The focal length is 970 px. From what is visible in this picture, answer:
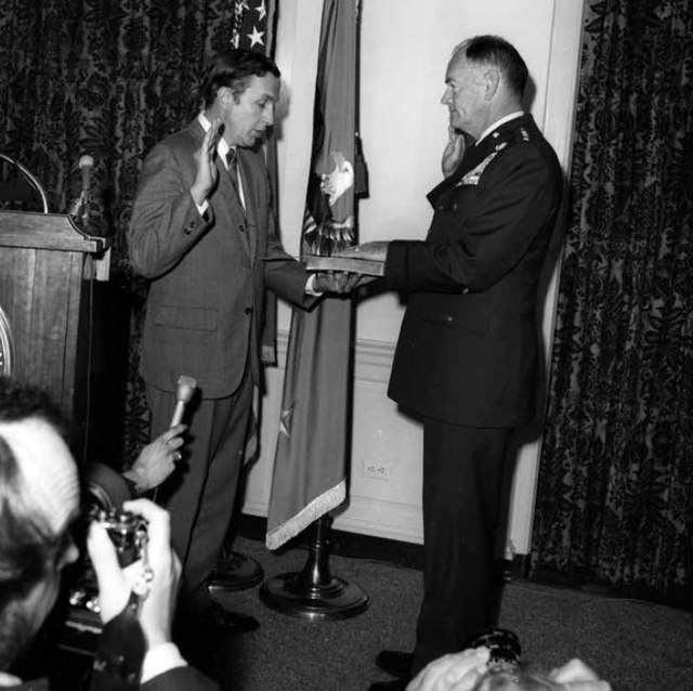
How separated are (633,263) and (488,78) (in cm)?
106

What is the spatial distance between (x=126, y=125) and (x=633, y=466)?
93.6 inches

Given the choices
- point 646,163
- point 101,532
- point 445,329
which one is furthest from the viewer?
point 646,163

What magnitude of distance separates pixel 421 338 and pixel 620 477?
1.23 meters

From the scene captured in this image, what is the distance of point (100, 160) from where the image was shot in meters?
3.95

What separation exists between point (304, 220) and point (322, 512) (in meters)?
1.04

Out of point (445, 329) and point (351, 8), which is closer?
point (445, 329)

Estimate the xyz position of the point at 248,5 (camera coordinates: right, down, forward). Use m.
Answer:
(-0.35, -1.21, 3.46)

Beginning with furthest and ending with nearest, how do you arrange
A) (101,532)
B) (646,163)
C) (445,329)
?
(646,163)
(445,329)
(101,532)

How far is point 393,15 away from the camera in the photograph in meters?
3.67

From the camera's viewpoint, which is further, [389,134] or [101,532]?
[389,134]

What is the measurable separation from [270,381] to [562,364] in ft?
3.92

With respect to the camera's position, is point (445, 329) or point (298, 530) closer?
point (445, 329)

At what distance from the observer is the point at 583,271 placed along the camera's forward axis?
3.49m

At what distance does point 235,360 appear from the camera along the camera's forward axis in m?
2.93

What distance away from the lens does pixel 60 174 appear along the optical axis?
4.00m

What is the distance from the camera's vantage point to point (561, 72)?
348cm

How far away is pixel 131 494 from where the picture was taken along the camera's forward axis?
160 centimetres

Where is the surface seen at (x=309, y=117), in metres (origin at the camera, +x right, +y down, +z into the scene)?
(-0.15, -0.90, 3.83)

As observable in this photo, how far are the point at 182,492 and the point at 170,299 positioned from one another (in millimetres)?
576

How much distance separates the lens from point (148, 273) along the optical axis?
2.81m

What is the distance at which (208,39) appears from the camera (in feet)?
12.5

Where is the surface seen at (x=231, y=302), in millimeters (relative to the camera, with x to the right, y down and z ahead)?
(-346, -128, 2916)
